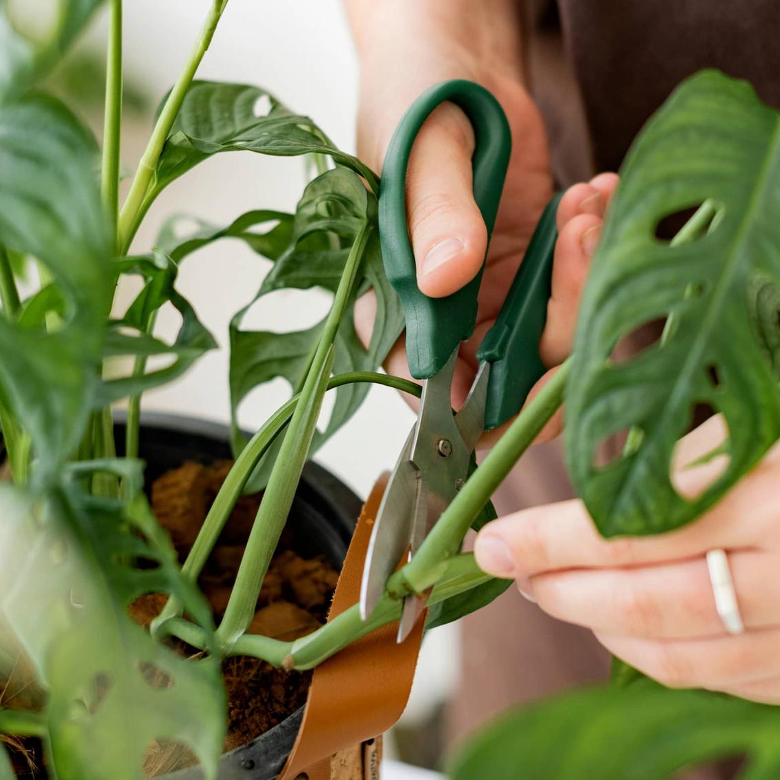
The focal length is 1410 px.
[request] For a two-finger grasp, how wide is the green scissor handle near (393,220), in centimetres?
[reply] 3.9 cm
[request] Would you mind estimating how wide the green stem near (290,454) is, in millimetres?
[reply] 9 mm
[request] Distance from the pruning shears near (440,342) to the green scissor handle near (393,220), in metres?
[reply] 0.045 m
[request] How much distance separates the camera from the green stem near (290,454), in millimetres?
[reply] 446 mm
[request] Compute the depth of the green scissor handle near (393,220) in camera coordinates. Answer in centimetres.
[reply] 48.0 cm
